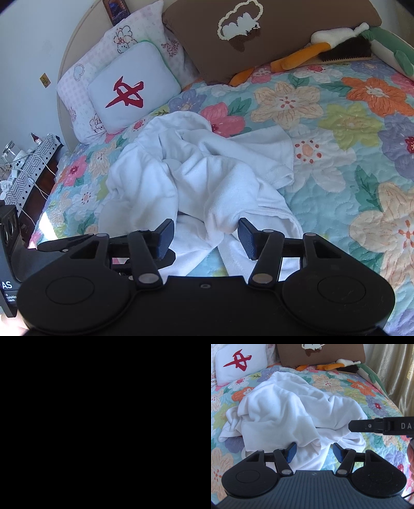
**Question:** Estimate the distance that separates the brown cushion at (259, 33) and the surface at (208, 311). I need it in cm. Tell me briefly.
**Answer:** The distance is about 55.7 centimetres.

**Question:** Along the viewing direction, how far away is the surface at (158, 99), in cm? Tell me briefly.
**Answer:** It's roughly 57.7 centimetres from the lens.

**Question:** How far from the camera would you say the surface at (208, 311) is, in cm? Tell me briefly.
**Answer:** Depth: 4.4 centimetres.

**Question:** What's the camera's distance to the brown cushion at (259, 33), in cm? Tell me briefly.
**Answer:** The depth is 38.3 centimetres.

